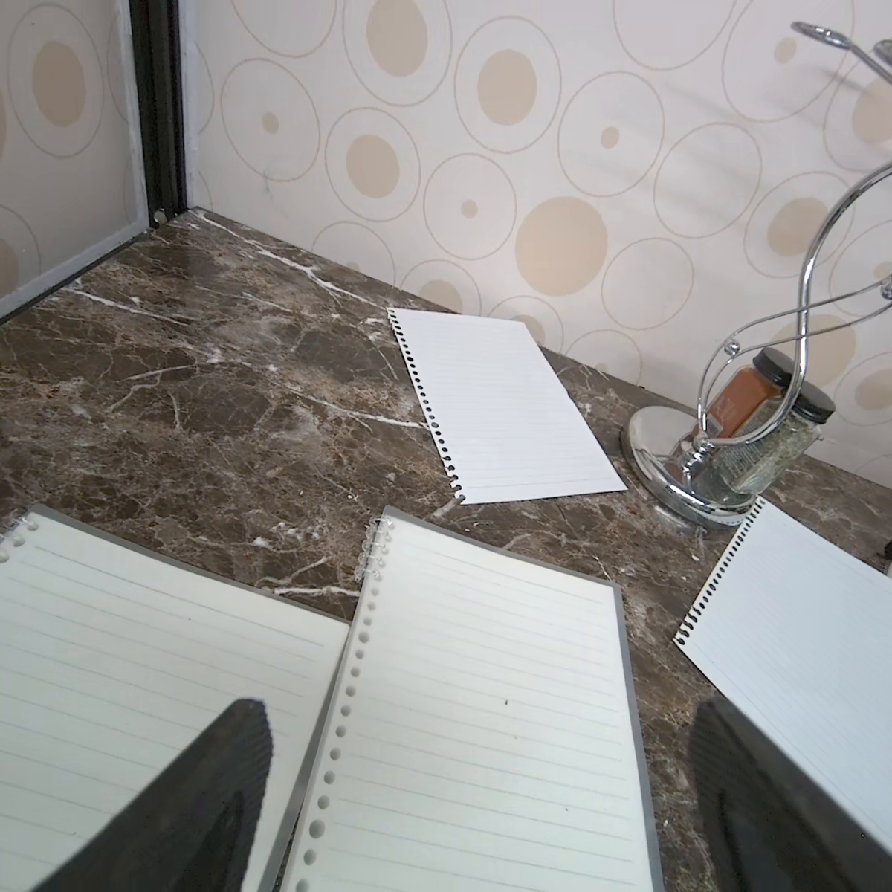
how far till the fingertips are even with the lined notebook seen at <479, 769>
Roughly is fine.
Looks like 100mm.
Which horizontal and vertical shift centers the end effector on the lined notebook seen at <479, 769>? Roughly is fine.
Slide 2mm to the right and 174mm down.
